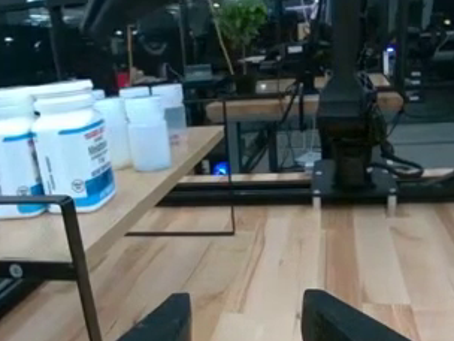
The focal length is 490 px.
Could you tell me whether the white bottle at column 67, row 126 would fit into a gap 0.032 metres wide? No
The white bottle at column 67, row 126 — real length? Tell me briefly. Best guess, 0.083 metres.
